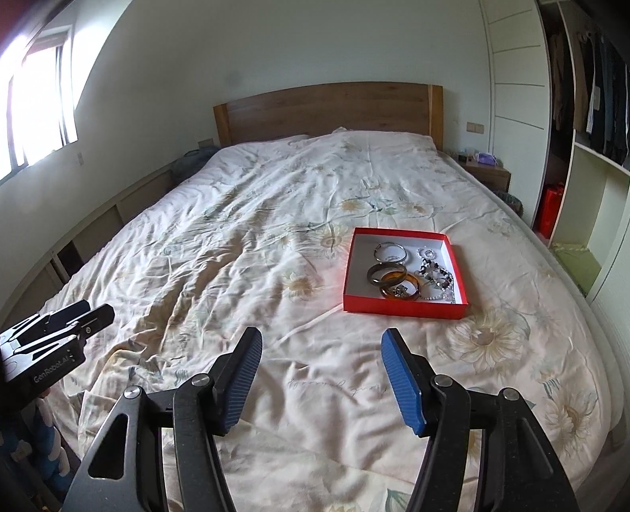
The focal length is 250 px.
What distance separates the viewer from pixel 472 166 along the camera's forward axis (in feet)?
4.733

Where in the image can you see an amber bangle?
[399, 285]

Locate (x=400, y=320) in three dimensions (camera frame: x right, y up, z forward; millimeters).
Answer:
(135, -100, 364)

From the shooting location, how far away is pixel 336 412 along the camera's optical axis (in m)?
0.254

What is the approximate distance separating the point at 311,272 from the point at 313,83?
5.848 feet

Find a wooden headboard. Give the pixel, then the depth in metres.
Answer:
[328, 113], 1.690 metres

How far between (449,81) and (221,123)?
1936 millimetres

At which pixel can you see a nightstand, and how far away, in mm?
[489,173], 1421 mm

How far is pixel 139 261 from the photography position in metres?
0.614

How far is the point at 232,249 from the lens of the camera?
589 millimetres

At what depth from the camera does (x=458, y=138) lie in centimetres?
165.4

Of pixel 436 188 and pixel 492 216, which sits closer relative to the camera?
pixel 492 216

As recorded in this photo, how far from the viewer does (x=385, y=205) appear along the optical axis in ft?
2.304

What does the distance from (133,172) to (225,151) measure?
780mm

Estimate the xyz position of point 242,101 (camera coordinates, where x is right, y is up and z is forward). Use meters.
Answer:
(-0.614, 1.296, 1.707)

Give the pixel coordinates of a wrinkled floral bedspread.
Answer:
(244, 245)

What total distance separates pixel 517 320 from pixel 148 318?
687 mm

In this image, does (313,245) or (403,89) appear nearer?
(313,245)

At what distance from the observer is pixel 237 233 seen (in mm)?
629

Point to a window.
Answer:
[37,109]

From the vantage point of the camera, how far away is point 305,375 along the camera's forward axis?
0.310 meters

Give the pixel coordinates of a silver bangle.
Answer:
(390, 251)

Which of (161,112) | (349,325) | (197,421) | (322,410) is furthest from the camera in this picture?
(161,112)
